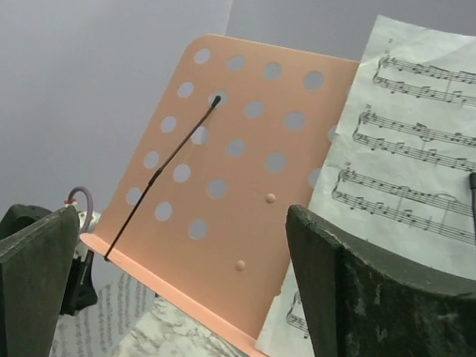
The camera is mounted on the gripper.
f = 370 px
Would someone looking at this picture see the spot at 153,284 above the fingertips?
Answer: no
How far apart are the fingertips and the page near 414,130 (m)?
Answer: about 0.236 metres
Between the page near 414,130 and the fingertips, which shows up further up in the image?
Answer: the page near 414,130
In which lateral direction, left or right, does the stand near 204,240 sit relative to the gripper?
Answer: right
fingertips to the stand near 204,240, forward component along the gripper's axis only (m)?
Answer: about 0.087 metres
